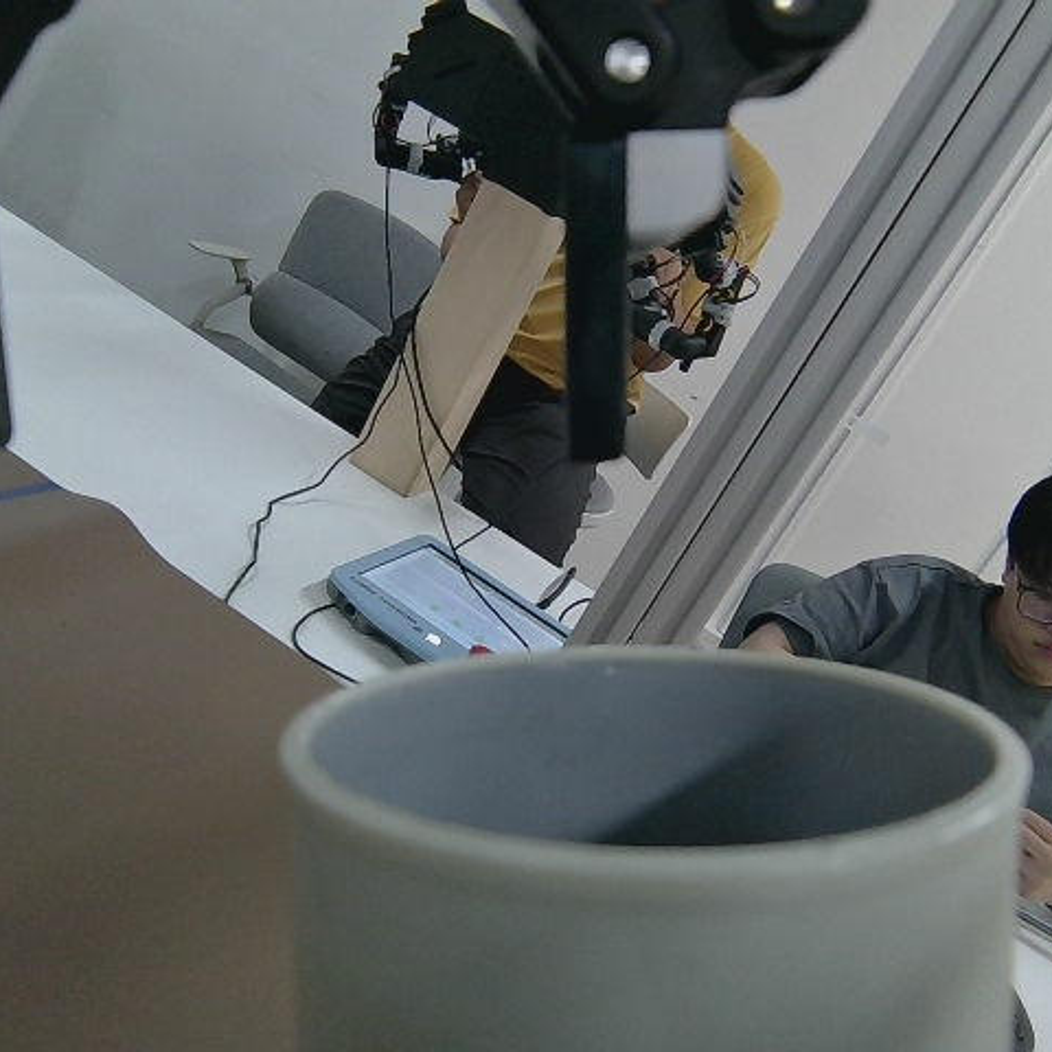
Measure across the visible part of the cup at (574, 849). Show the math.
True span ≈ 7.0 cm
Endpoints: (299, 849), (1013, 849)
Apparent span = 1013 − 299 = 714 px
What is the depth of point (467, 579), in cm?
106.9
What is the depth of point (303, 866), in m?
0.10
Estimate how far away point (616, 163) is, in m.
0.18
